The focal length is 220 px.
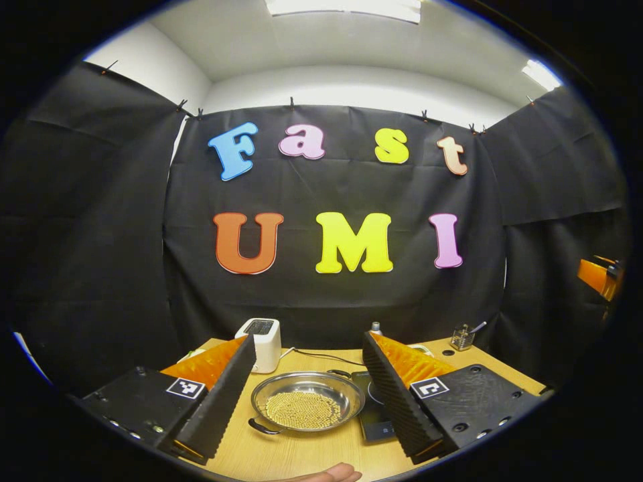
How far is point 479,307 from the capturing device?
2.743 ft

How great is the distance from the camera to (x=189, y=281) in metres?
0.776

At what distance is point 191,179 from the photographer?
82.0 cm

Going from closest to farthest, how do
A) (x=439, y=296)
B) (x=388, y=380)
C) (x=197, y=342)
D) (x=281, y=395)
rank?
1. (x=388, y=380)
2. (x=281, y=395)
3. (x=197, y=342)
4. (x=439, y=296)

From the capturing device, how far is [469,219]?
888mm

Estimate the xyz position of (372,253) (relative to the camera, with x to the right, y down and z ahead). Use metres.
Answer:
(0.213, 0.058, 0.869)

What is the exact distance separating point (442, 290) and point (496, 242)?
456 millimetres

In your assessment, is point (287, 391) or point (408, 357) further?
point (287, 391)

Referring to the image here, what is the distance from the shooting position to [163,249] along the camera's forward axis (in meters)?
0.770

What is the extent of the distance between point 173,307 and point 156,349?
0.801ft

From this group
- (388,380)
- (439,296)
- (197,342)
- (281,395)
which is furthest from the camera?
(439,296)

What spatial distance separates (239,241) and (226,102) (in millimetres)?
1043

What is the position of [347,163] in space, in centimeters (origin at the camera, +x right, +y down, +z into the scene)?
(11.7, -39.7, 89.8)

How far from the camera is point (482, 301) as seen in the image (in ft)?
2.758

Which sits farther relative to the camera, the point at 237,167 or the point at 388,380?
the point at 237,167

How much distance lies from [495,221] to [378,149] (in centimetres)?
77.4

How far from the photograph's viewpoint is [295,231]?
84.7cm

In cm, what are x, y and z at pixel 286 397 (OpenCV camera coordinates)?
(-8.7, 45.8, 40.3)

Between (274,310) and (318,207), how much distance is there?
1.686 feet

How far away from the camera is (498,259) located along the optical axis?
856 millimetres

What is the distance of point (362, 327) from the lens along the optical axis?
0.838m

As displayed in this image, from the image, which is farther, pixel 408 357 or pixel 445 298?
pixel 445 298

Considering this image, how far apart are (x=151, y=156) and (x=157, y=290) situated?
69.7cm
